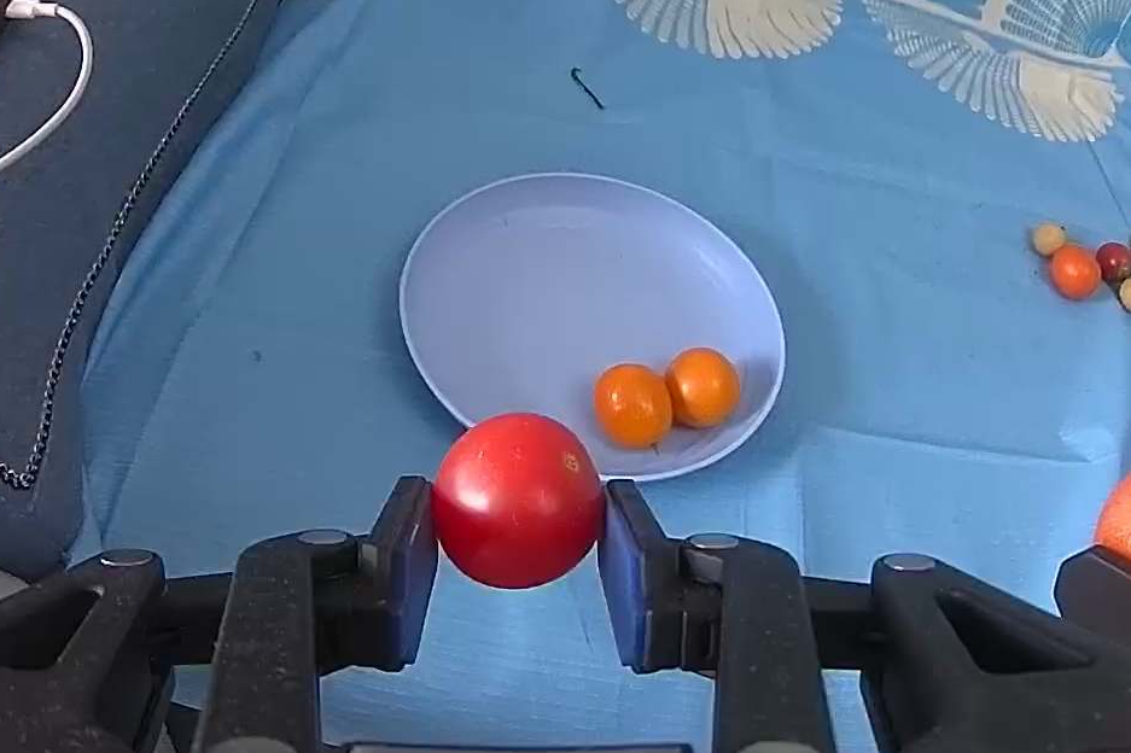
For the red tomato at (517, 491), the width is 0.03 m.
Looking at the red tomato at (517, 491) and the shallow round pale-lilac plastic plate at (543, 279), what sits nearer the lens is the red tomato.
